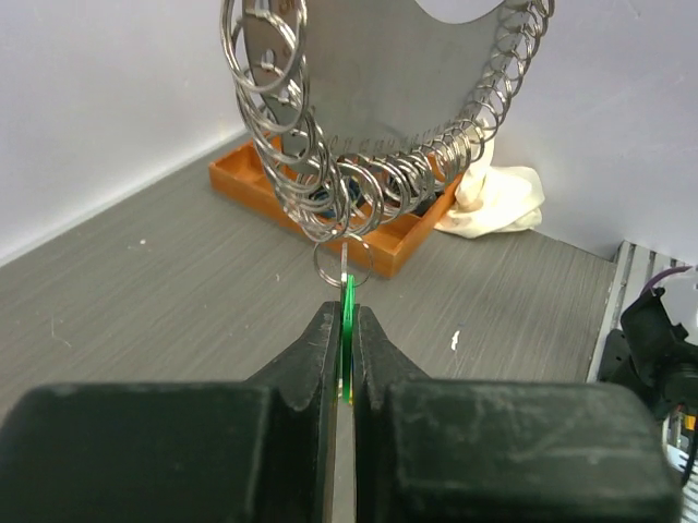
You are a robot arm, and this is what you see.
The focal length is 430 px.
Question: From where the camera sits, does pixel (x=506, y=483) lie nearer than pixel (x=98, y=279)? True or false?
Answer: True.

Question: Give me the range from the camera to pixel (x=212, y=141). [cm] No need to be exact.
Answer: About 83 cm.

Question: Need depth of pixel (x=622, y=236) from the camera. [cm] No need to be exact.
Answer: About 69 cm.

